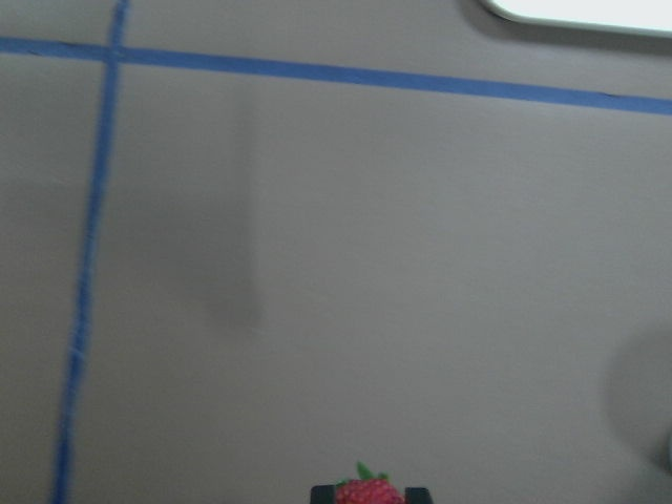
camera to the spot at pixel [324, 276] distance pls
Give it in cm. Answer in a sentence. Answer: In this image, the depth of the spot at pixel [324, 276] is roughly 29.3 centimetres.
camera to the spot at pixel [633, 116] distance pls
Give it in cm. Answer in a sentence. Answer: In this image, the depth of the spot at pixel [633, 116] is roughly 30.3 centimetres.
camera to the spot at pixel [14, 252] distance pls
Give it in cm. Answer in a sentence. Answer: In this image, the depth of the spot at pixel [14, 252] is roughly 28.5 centimetres.
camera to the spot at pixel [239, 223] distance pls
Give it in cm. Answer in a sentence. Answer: In this image, the depth of the spot at pixel [239, 223] is roughly 29.1 centimetres.
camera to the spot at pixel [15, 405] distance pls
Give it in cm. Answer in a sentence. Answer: In this image, the depth of the spot at pixel [15, 405] is roughly 28.3 centimetres.
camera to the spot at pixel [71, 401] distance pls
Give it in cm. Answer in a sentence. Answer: In this image, the depth of the spot at pixel [71, 401] is roughly 28.4 centimetres.
